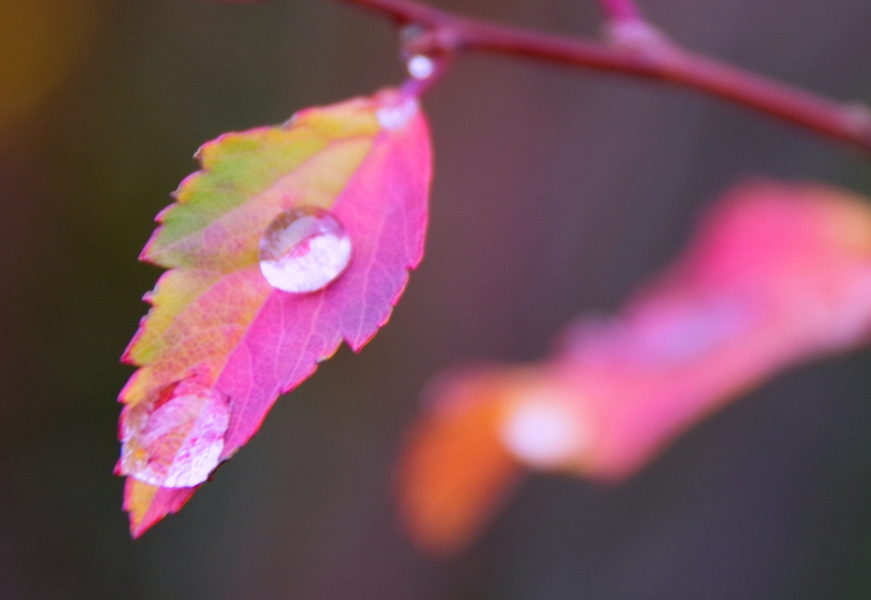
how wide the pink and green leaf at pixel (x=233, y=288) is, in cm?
1.2 cm
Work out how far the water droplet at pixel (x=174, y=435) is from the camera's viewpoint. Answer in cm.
5.1 cm
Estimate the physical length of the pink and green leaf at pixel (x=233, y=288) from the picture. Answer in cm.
2.4 cm
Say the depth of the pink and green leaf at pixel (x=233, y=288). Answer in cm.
5.2 cm
